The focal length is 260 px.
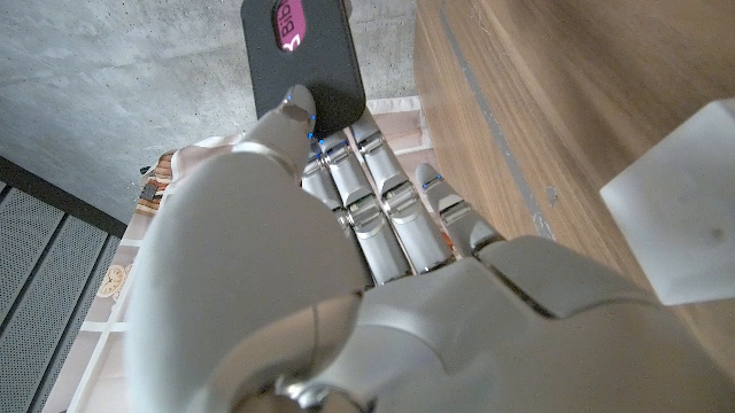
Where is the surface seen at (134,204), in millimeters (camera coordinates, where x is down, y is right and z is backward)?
(-38, -1096, -1235)

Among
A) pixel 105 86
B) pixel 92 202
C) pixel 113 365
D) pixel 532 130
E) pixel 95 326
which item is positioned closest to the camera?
pixel 532 130

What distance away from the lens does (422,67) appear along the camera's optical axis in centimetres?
67.7

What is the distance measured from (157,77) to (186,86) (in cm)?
7.3

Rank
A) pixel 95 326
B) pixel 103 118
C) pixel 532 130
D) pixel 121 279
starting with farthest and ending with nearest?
pixel 103 118 → pixel 121 279 → pixel 95 326 → pixel 532 130

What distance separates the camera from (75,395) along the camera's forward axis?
50.2 centimetres

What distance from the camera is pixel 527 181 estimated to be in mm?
279

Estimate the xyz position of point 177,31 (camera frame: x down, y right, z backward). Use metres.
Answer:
(-0.438, -0.484, -0.670)

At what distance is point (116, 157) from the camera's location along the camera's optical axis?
3.276ft

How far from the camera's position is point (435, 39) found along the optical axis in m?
0.541

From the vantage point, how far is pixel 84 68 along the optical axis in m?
0.724

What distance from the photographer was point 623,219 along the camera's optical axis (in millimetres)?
121

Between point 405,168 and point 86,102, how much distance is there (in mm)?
1015

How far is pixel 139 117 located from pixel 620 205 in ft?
3.887

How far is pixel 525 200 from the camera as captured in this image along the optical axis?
286mm

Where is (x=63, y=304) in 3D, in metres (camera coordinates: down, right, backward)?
(0.352, -1.248, -1.072)

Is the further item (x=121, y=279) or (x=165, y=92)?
(x=165, y=92)

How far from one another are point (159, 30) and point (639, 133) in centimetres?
94.7

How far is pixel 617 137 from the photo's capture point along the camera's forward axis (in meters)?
0.174

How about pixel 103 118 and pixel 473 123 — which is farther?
pixel 103 118

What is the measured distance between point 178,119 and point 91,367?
69.3 cm

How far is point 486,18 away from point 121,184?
1451 mm

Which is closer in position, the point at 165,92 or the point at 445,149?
the point at 445,149
